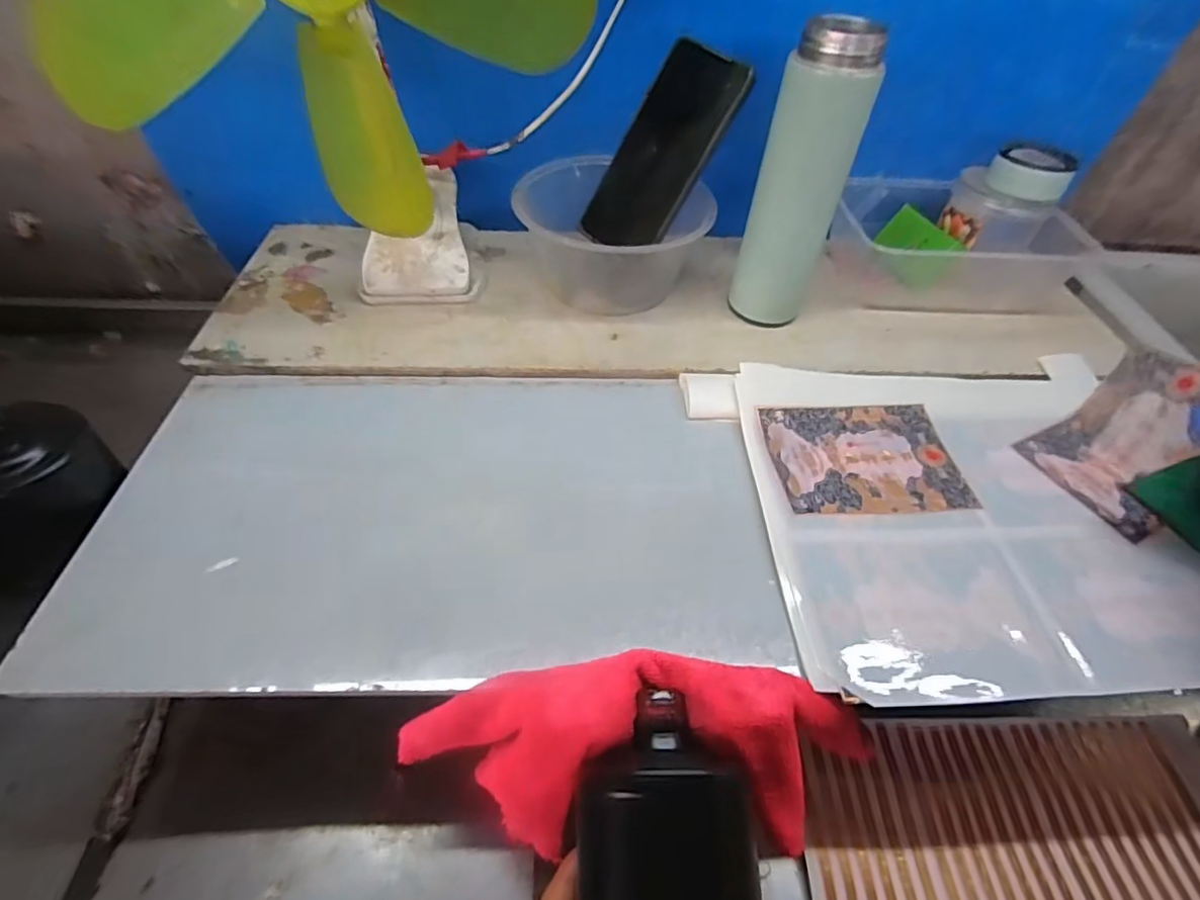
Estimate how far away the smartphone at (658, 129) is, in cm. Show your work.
Opposite edges: (719, 53), (615, 246)
Actual size parallel to the image plane ≈ 17.4 cm
Apparent size = √((719 - 615)² + (246 - 53)²) = 219 px
Focal length ≈ 580 px
Distance = focal length × actual size / apparent size = 580 × 17.4 / 219 = 46.1 cm
